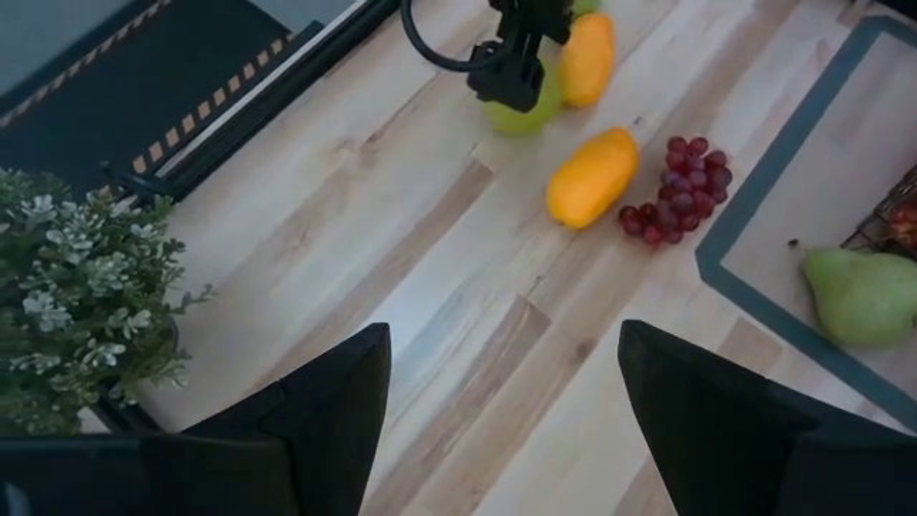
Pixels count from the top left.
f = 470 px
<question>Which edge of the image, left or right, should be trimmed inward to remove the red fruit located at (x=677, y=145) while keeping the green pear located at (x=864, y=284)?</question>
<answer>left</answer>
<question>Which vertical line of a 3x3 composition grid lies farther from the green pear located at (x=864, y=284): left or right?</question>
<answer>left</answer>
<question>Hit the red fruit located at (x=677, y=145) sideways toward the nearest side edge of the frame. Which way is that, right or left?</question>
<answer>right</answer>
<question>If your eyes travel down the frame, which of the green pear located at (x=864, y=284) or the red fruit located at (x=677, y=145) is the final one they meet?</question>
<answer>the green pear</answer>
